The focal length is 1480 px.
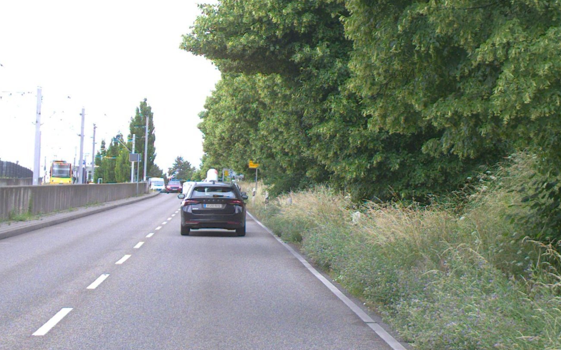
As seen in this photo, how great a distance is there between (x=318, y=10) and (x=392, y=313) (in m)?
14.0

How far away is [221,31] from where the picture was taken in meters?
30.4

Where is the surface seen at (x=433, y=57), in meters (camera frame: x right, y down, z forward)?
(1.70, -1.30, 16.57)

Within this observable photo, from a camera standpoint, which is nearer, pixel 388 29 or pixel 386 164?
pixel 388 29

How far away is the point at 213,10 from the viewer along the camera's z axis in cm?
3086

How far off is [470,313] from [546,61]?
317 centimetres

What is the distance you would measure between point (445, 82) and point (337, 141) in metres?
13.9

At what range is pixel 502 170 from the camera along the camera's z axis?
30.0 m

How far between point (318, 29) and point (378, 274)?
11645 millimetres

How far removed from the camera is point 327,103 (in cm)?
3024

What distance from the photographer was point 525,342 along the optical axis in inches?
398

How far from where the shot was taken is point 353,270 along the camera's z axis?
2194cm

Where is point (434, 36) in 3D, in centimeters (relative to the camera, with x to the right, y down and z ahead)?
(168, -150, 1625)

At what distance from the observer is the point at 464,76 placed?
16.4 metres

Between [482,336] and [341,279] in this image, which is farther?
[341,279]

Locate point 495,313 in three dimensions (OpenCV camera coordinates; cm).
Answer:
(161, 104, 1119)

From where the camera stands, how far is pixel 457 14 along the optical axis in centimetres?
1512

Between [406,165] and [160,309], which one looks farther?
[406,165]

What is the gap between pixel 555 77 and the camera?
13862 millimetres

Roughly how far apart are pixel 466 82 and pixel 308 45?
1295cm

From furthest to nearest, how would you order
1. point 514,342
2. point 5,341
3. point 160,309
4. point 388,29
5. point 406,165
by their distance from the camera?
point 406,165 → point 388,29 → point 160,309 → point 5,341 → point 514,342

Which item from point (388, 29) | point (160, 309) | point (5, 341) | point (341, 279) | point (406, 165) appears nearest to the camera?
point (5, 341)

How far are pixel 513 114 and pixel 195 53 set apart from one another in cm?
1684
